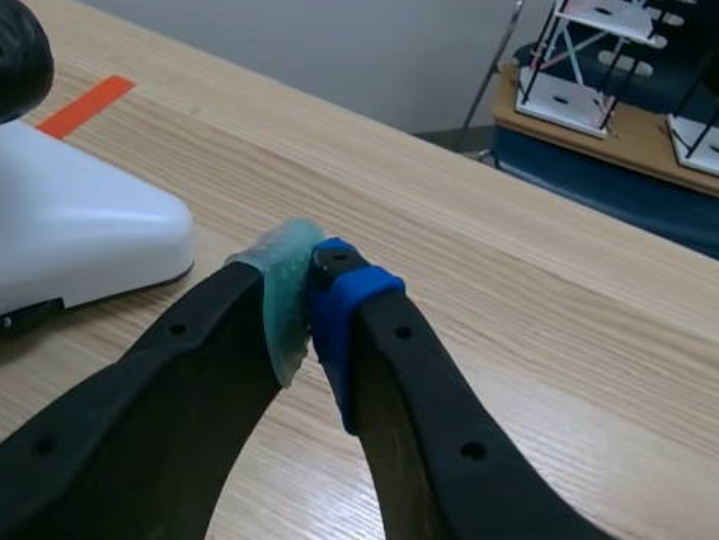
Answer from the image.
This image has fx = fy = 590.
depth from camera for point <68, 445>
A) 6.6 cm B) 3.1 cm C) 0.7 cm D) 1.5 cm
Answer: A
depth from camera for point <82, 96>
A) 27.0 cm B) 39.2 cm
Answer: B
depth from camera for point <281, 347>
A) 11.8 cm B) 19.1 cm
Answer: A
